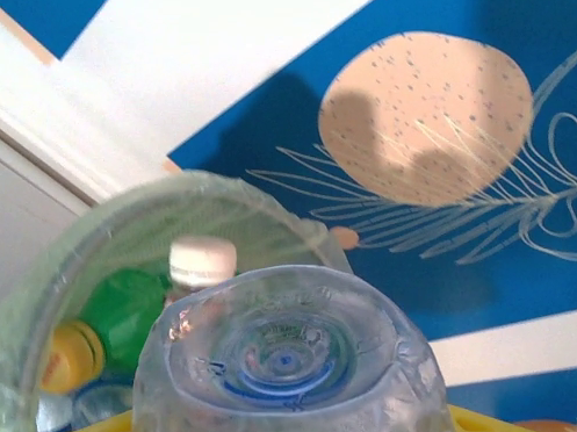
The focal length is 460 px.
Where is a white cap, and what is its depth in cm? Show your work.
Position in the image: (203, 259)
Edges: (170, 261), (236, 261)
Span in the image = 236 - 170 = 66 px
Actual span ~ 3.2 cm
Depth = focal length * actual span / span in the image = 460 * 3.2 / 66 = 22.3 cm
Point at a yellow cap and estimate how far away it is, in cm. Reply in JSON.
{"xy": [72, 358], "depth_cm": 20.4}
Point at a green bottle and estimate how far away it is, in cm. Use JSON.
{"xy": [136, 317], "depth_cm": 24.0}
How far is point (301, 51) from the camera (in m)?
0.360
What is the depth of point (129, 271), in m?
0.259
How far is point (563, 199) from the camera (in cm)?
41.4
